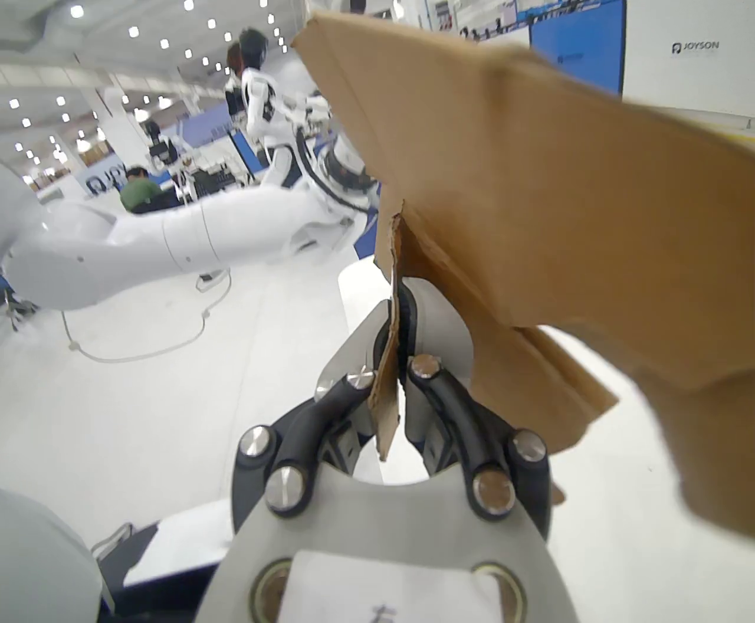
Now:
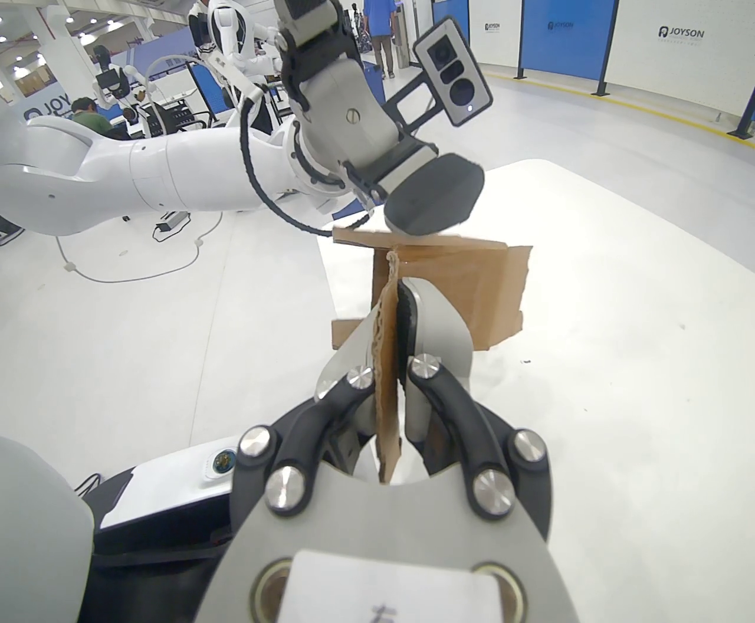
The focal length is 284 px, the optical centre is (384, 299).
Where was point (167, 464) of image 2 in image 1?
[192, 518]
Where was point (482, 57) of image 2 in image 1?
hidden
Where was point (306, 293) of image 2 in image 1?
[335, 334]
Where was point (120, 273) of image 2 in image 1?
[165, 322]
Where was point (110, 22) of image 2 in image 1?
[160, 99]
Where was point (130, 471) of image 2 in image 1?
[156, 524]
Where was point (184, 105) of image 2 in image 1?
[226, 168]
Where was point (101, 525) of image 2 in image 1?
[124, 581]
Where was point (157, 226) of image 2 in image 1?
[199, 277]
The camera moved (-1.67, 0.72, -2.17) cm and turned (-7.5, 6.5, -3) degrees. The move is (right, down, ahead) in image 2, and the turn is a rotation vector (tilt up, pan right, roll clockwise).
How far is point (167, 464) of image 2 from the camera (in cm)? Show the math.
Same point in image 1: (192, 518)
Lens distortion: too large to triangulate
Depth by eye ≈ 60.7 cm
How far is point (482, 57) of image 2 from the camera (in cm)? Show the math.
Same point in image 1: hidden, so can't triangulate
Depth by eye ≈ 449.6 cm
